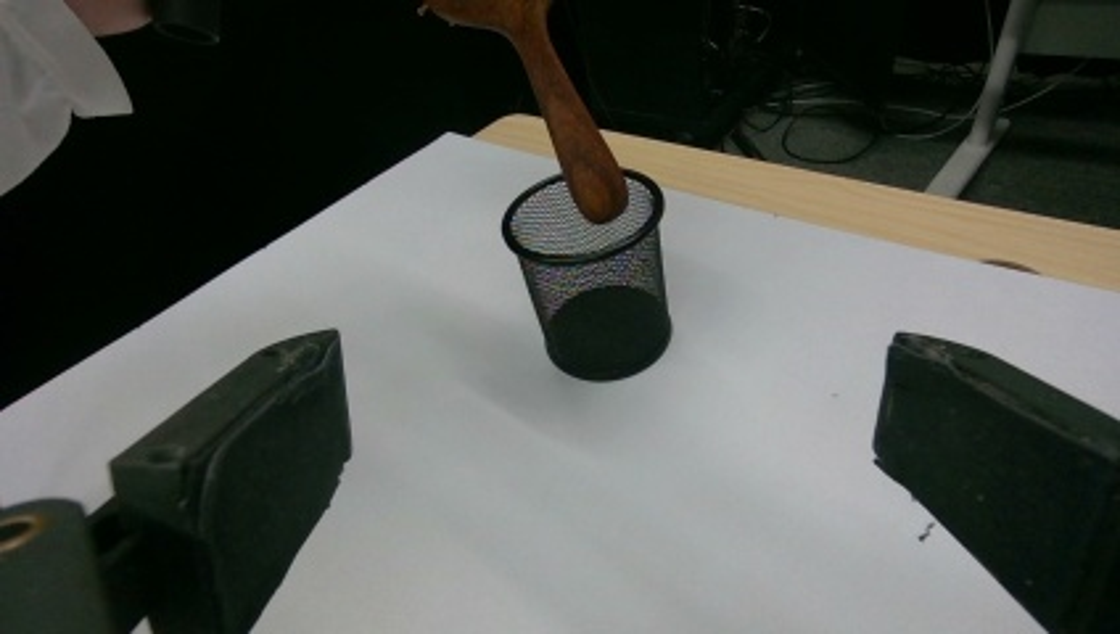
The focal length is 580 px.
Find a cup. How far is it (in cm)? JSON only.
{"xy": [593, 270], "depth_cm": 29.0}
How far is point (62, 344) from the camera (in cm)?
61.6
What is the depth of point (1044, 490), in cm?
6.5
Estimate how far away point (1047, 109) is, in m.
1.54
